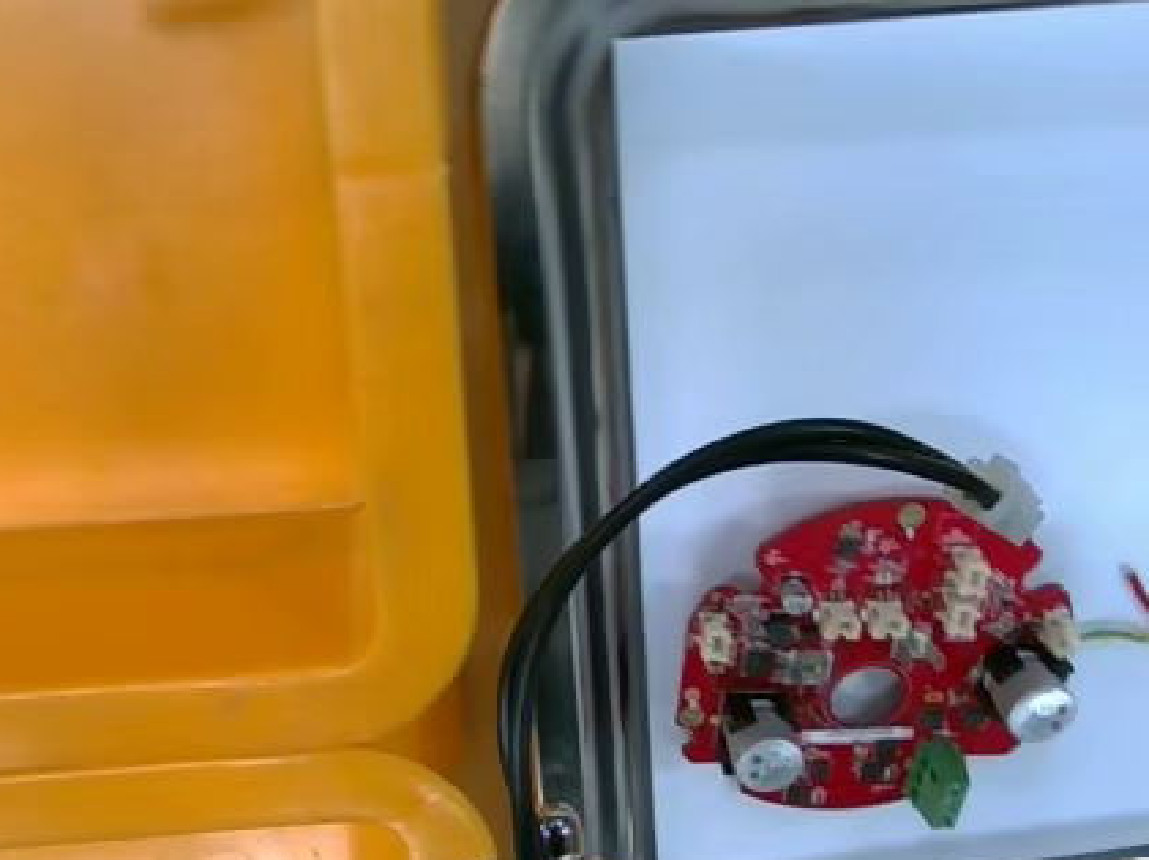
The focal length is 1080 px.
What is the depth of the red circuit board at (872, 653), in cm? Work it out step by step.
Real size ≈ 8.8 cm
Opposite edges: (686, 653), (1068, 653)
Apparent size = 1068 - 686 = 382 px
Distance = focal length · real size / apparent size = 1080 · 8.8 / 382 = 24.9 cm
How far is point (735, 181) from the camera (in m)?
0.22
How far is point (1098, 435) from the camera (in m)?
0.24
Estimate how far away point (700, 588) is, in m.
0.25
